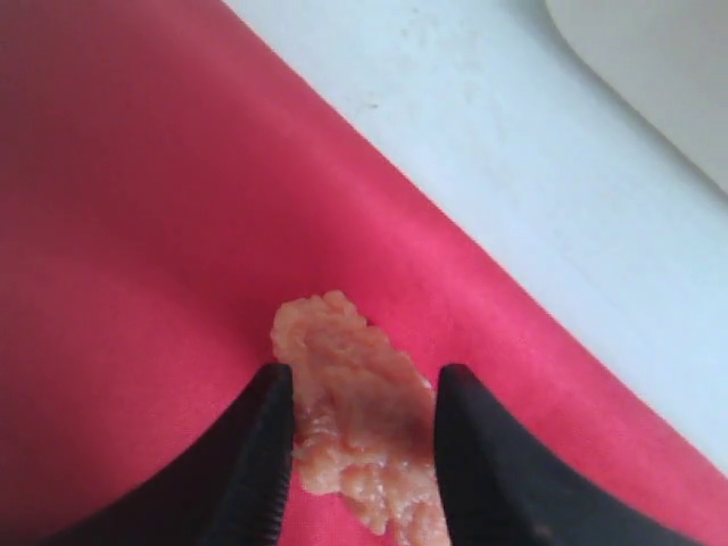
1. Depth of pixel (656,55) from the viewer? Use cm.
14.5cm.
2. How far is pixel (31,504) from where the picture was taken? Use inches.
5.4in.
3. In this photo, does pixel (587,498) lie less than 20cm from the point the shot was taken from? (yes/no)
Yes.
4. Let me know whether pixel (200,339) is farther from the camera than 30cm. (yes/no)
No.
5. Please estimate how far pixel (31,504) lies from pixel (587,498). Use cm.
13.0cm.
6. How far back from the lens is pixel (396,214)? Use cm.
14.7cm.
